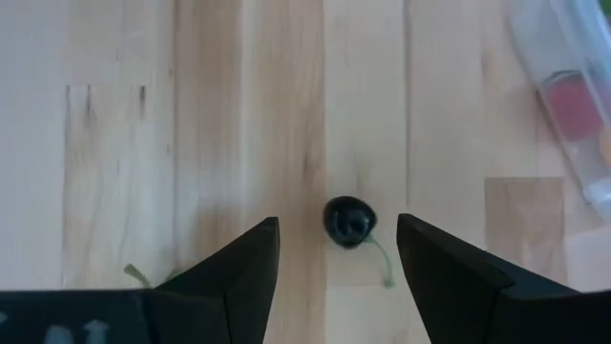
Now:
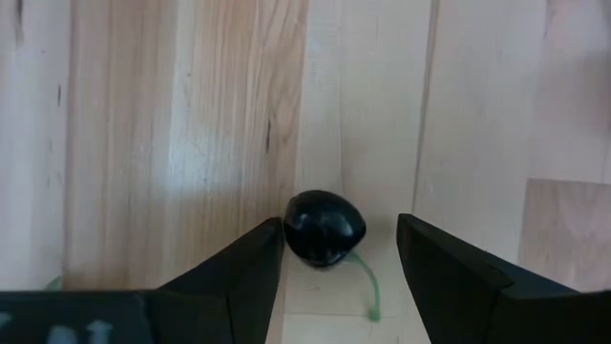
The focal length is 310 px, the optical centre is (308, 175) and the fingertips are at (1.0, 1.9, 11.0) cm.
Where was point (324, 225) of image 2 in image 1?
[350, 219]
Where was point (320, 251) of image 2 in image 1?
[347, 237]
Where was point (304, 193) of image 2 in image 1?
[335, 198]
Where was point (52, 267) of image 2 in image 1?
[168, 261]
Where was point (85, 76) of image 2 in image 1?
[184, 136]
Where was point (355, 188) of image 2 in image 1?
[367, 192]
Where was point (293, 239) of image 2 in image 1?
[330, 229]
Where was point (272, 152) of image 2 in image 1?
[309, 173]
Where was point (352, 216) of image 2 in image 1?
[368, 212]
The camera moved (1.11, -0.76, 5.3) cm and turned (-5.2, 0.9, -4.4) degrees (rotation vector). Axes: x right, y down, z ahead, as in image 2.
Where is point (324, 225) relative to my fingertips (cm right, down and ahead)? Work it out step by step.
Match in image 1: (350, 219)
Lens distortion: small
Corrected for the turn = (350, 219) rotated by (5.2, -0.9, 4.4) degrees = (342, 193)
Shift in y = 193 − 225 = -32 px
Pixels from centre = 193 − 175 = 18 px
Depth = (focal length × move down − pixels from centre × move ahead) / shift = (310 × (-0.76) − 18 × 5.3) / (-32) = (-235.6 − 95.4) / (-32) = -331 / (-32) = 10.3 cm
Right of the camera = (x − centre x) × depth / focal length = (324 − 308) × 10.3 / 310 = 0.5 cm
Down from the camera = (y − centre y) × depth / focal length = (225 − 175) × 10.3 / 310 = 1.7 cm
Offset = (right, down, depth) − fingertips = (0.5, 1.7, 10.3) − (1.0, 1.9, 11.0) = (-0.5, -0.2, -0.7) cm
Between the fingers? yes
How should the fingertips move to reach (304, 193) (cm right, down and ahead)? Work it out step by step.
Match in image 1: (335, 198)
Lens distortion: small
Corrected for the turn = (335, 198) rotated by (5.2, -0.9, 4.4) degrees = (329, 172)
Shift in x = 329 − 304 = 25 px
Pixels from centre = 329 − 308 = 21 px
Depth = (focal length × move right − pixels from centre × move ahead) / shift = (310 × 1.11 − 21 × 5.3) / 25 = (344.1 − 111.3) / 25 = 232.8 / 25 = 9.3 cm
Right of the camera = (x − centre x) × depth / focal length = (304 − 308) × 9.3 / 310 = -0.1 cm
Down from the camera = (y − centre y) × depth / focal length = (193 − 175) × 9.3 / 310 = 0.5 cm
Offset = (right, down, depth) − fingertips = (-0.1, 0.5, 9.3) − (1.0, 1.9, 11.0) = (-1.1, -1.4, -1.7) cm
Between the fingers? no
